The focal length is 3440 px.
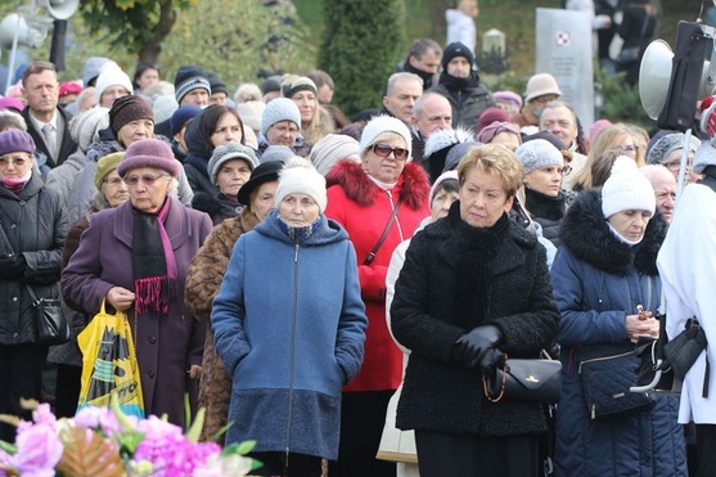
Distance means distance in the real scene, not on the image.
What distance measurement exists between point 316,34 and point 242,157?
4892 cm

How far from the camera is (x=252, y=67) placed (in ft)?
138

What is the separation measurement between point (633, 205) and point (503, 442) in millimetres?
2320

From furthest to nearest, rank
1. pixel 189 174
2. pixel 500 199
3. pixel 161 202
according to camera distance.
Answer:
pixel 189 174
pixel 161 202
pixel 500 199

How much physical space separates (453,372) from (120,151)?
237 inches

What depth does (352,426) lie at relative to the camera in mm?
17386

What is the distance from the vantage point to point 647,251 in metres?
16.4

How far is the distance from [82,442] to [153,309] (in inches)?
378

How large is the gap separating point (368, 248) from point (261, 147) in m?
5.22

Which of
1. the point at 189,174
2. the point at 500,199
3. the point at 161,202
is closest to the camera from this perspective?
the point at 500,199

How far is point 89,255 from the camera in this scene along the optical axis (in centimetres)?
1669

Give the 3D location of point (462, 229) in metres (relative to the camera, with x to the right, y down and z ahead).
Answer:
(0.43, -0.04, 14.19)

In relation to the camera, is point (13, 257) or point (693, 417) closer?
point (693, 417)

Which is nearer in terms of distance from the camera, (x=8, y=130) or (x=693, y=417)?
(x=693, y=417)

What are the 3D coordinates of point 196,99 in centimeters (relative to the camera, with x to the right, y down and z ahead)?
(-114, -98, 2428)

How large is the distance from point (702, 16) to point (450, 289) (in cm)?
312

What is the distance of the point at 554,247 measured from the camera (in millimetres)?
17228

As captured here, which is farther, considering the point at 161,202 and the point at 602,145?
the point at 602,145

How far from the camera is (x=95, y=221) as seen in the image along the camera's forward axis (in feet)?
55.1

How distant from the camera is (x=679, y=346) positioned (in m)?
14.8

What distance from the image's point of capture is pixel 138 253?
16.6 m

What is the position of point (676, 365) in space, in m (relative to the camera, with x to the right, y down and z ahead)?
(1.36, 0.54, 14.67)

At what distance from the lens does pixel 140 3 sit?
32.7 metres
